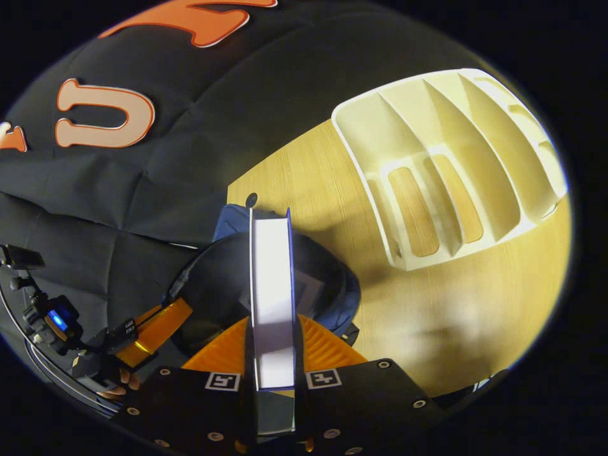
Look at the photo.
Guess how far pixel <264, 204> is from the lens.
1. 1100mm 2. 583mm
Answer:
2.
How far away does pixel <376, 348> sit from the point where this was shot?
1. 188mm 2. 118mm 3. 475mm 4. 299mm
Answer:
4.
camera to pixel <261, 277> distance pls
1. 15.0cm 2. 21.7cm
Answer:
1.
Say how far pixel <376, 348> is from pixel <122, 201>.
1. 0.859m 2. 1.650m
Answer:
1.
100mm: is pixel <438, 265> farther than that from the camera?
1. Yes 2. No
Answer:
1.
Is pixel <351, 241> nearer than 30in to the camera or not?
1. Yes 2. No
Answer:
1.
